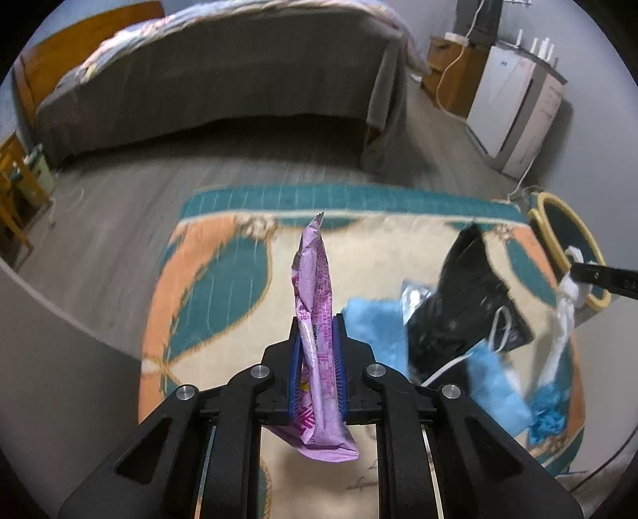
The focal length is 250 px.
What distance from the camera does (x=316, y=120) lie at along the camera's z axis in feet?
2.846

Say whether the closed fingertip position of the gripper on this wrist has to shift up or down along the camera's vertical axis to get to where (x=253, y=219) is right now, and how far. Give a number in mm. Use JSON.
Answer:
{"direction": "up", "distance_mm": 83}

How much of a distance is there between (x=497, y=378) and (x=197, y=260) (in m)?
0.279

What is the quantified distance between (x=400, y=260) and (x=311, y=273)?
0.533 ft

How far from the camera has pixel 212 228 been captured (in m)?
0.246

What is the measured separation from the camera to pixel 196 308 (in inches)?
7.97

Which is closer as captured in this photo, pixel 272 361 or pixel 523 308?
pixel 272 361

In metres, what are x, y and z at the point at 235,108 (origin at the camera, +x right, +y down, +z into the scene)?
(-0.261, -0.482, 0.623)

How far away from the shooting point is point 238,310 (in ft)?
0.679

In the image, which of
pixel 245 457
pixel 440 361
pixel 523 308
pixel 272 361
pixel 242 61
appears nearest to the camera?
pixel 245 457

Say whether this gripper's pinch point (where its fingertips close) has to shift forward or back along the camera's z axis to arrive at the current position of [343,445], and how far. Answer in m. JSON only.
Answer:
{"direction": "back", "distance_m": 0.060}

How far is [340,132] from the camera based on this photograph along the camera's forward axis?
829 mm

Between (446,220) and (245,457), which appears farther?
(446,220)

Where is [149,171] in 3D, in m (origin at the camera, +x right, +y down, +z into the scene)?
(-0.611, -0.331, 0.680)

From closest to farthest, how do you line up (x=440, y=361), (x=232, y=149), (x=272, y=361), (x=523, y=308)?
(x=272, y=361)
(x=440, y=361)
(x=523, y=308)
(x=232, y=149)

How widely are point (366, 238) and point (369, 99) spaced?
52.1 cm

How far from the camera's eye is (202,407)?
61 millimetres

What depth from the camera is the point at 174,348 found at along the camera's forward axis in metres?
0.179

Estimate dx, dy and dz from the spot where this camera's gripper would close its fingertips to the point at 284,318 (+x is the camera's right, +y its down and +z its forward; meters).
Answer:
(-0.030, 0.013, 0.077)

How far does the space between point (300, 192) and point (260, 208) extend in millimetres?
50

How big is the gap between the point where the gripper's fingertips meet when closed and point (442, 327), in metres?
0.092

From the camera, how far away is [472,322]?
16.6 cm

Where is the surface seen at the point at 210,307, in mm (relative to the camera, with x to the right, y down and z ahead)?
(-99, 39, 205)

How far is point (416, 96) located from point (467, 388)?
5.781 feet

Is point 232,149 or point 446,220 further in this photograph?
point 232,149

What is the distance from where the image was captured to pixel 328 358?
93 millimetres

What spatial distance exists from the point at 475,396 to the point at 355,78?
0.698m
